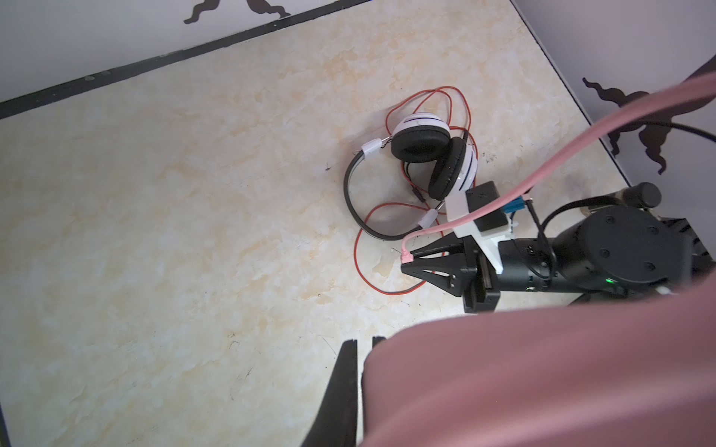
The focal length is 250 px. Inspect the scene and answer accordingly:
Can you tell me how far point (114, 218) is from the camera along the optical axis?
397 mm

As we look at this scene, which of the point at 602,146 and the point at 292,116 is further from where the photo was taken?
the point at 602,146

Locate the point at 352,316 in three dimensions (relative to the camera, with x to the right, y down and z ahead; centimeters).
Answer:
(-1.5, 16.1, 41.4)

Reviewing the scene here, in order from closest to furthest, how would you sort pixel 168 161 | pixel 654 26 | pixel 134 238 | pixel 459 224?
pixel 459 224
pixel 134 238
pixel 168 161
pixel 654 26

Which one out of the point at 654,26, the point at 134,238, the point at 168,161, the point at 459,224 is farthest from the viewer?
the point at 654,26

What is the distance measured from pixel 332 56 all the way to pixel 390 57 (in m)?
0.121

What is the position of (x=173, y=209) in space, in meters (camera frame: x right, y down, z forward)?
(-0.310, -0.004, 0.411)

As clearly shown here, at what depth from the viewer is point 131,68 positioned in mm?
461

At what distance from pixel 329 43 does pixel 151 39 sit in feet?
1.057

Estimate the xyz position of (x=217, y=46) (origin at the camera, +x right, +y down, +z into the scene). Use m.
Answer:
(-0.282, -0.303, 0.487)

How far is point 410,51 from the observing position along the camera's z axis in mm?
533

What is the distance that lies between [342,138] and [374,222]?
160 millimetres

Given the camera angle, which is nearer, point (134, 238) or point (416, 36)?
point (134, 238)

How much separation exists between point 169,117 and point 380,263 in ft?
1.452

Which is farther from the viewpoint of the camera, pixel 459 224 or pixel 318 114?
pixel 318 114

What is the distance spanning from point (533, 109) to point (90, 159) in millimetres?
838

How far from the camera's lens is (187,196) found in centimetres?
41.8

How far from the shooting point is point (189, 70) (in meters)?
0.462

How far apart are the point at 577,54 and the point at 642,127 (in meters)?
0.206

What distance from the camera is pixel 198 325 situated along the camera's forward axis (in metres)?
0.383

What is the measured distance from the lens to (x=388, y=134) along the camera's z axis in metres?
0.488

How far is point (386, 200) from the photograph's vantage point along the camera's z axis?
461mm

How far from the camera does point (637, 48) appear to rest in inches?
19.60
